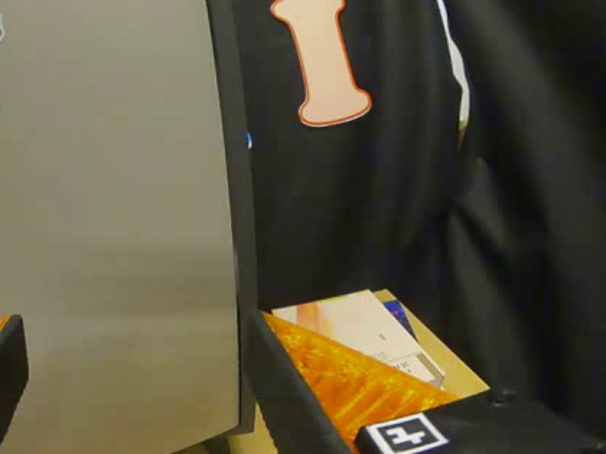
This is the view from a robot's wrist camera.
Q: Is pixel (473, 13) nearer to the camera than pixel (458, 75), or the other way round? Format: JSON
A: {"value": "pixel (473, 13)"}
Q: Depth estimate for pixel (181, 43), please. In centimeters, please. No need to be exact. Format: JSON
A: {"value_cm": 28}
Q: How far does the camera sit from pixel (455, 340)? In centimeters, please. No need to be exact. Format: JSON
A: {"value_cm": 107}
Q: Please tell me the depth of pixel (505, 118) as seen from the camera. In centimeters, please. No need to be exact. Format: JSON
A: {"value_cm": 87}
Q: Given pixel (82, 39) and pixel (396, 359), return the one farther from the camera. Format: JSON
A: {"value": "pixel (396, 359)"}
